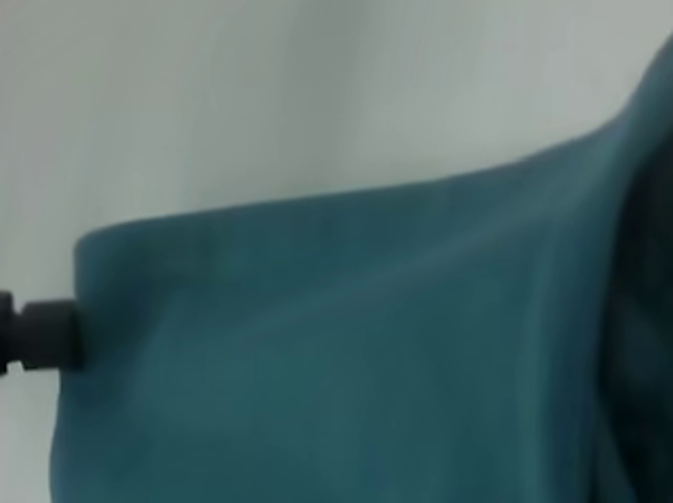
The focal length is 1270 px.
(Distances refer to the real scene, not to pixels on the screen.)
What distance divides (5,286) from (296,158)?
9.18 inches

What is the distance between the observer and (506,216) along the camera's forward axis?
1.143 feet

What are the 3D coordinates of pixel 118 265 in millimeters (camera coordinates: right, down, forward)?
(-81, 5, 468)

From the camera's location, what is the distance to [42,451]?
521mm

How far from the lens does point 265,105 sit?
1.584ft

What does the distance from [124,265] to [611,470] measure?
0.816 ft

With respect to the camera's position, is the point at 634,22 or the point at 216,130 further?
the point at 216,130

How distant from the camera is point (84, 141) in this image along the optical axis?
608 millimetres

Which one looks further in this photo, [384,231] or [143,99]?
[143,99]

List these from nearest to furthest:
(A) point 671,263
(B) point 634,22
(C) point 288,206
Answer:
(A) point 671,263
(B) point 634,22
(C) point 288,206

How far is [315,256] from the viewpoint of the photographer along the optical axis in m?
0.410

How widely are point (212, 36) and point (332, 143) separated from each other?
4.96 inches

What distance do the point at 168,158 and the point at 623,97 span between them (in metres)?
0.239

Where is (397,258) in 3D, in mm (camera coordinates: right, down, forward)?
(18, 2, 378)

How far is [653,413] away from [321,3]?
0.252 meters

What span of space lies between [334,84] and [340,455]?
0.507 feet

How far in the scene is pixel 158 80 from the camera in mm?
567

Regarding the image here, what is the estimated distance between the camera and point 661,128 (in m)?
0.278

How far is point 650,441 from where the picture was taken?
0.884 feet

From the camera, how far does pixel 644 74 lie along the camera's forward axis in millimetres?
307

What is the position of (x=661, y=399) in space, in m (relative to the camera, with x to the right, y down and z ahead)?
(0.068, 0.031, 0.270)

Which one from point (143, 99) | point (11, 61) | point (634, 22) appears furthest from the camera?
point (11, 61)

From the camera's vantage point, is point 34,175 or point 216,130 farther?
point 34,175
